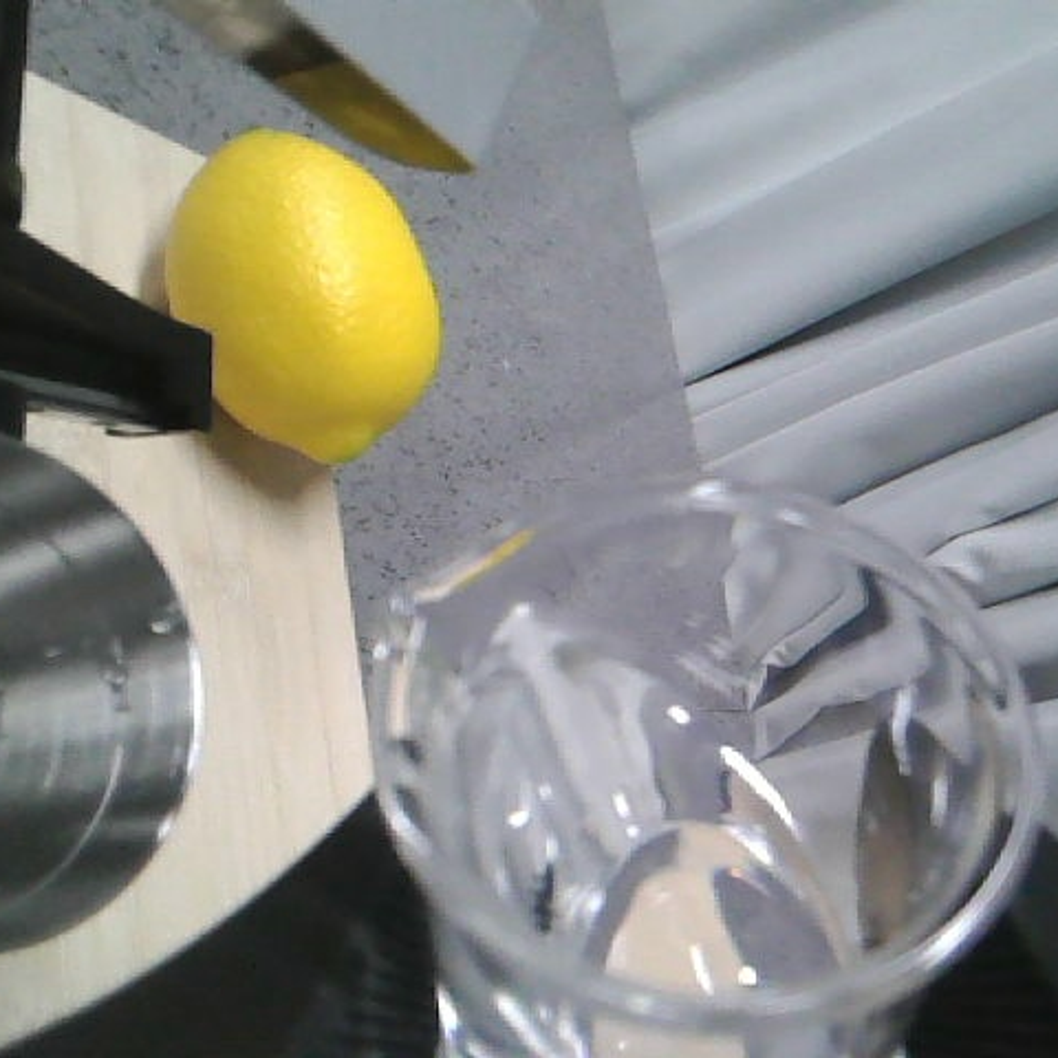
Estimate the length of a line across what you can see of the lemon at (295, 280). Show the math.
Real size ~ 8.2 cm
Edge pixels: (226, 145), (376, 437)
Size in the image = sqrt((376 - 226)**2 + (437 - 145)**2) = 328 px
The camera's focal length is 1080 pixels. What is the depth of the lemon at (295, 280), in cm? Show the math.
Distance from the camera = focal length * real size / size in the image = 1080 * 8.2 / 328 = 27.0 cm
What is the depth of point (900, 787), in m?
0.10
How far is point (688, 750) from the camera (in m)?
0.12
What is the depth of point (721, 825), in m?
0.12
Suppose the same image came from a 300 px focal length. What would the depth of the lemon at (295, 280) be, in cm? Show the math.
Distance from the camera = focal length * real size / size in the image = 300 * 8.2 / 328 = 7.5 cm
